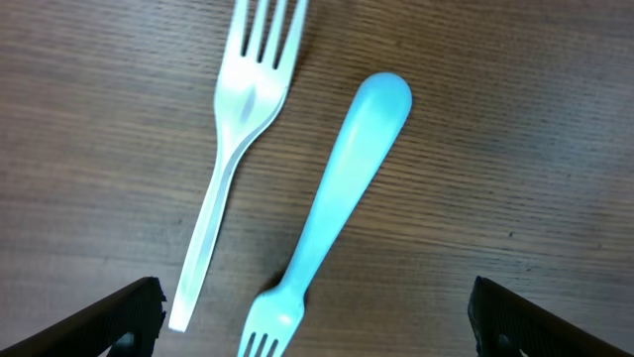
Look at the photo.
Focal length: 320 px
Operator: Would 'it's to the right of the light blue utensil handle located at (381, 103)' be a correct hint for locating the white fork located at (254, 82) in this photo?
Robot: no
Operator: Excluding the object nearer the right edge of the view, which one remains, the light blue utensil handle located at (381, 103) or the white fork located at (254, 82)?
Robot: the white fork
